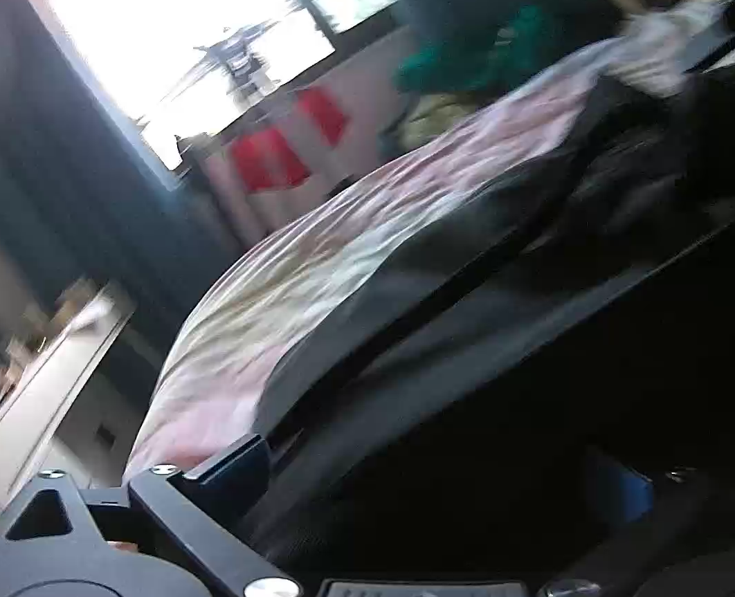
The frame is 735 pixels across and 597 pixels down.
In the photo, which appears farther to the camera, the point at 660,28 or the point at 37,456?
the point at 37,456

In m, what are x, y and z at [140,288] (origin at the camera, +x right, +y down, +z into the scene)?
(-0.948, -0.051, 2.023)

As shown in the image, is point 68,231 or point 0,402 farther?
point 68,231

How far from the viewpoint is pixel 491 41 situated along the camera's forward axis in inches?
63.96

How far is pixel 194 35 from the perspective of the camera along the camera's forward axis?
6.163ft

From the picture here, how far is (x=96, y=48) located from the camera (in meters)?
1.831

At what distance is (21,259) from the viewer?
75.80 inches

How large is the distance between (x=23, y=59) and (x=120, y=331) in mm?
1224

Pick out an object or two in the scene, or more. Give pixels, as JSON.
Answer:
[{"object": "black garment", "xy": [661, 279]}]

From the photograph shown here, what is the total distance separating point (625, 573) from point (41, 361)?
170.3 centimetres

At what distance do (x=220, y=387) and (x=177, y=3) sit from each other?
1.960 meters

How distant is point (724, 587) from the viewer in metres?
0.049

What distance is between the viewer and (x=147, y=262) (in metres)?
1.987

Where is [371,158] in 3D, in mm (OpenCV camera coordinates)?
(8, -510, 1853)

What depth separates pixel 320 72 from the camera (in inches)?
75.88

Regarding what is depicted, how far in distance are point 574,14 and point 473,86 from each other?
1.342 ft

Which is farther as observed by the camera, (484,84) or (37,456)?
(484,84)

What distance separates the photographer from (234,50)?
1.230m
